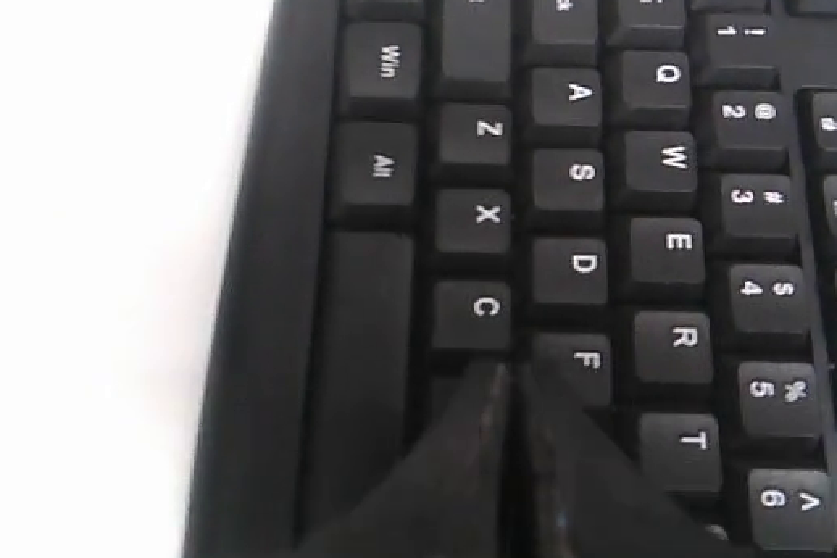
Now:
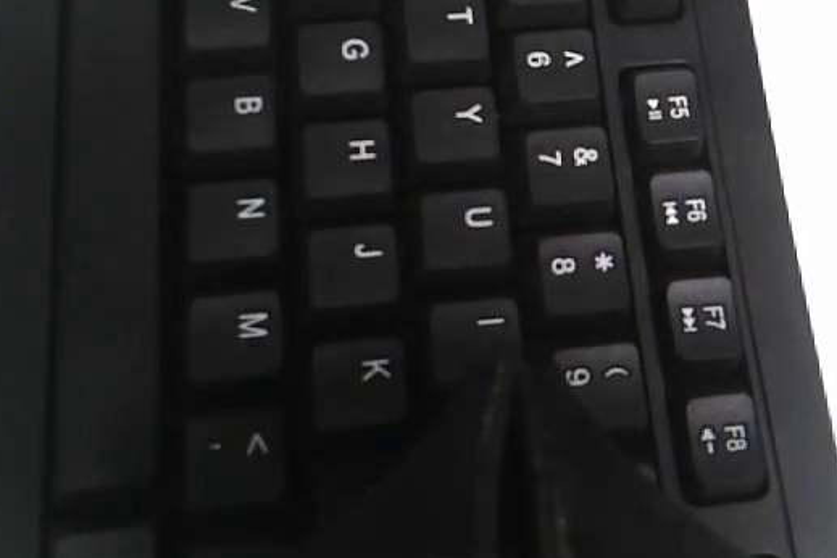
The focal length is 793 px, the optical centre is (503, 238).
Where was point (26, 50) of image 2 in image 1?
[270, 430]
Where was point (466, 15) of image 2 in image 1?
[697, 440]
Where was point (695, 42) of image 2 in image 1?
out of view
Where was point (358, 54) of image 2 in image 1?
hidden
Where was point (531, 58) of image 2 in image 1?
[761, 498]
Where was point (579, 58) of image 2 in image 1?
[810, 503]
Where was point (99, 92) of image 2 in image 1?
[337, 489]
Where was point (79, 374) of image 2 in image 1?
out of view
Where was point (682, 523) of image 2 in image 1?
on the gripper
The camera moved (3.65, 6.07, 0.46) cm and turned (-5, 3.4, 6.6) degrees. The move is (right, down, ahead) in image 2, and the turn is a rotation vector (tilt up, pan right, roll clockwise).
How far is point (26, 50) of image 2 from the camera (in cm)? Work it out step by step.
In image 1: (270, 430)
Lens distortion: small
Without the rotation = (270, 430) rotated by (5, -3.4, -6.6) degrees = (243, 389)
Shift in y = 389 - 50 = 339 px
Pixels from centre = 389 - 238 = 151 px
Depth = (focal length * move down - pixels from centre * move ahead) / shift = (793 * 6.07 - 151 * 0.46) / 339 = (4813.51 - 69.46) / 339 = 4744.05 / 339 = 14.0 cm
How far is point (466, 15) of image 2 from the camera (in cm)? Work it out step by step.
In image 1: (697, 440)
Lens distortion: small
Without the rotation = (697, 440) rotated by (5, -3.4, -6.6) degrees = (662, 346)
Shift in y = 346 - 15 = 331 px
Pixels from centre = 346 - 238 = 108 px
Depth = (focal length * move down - pixels from centre * move ahead) / shift = (793 * 6.07 - 108 * 0.46) / 331 = (4813.51 - 49.68) / 331 = 4763.83 / 331 = 14.4 cm
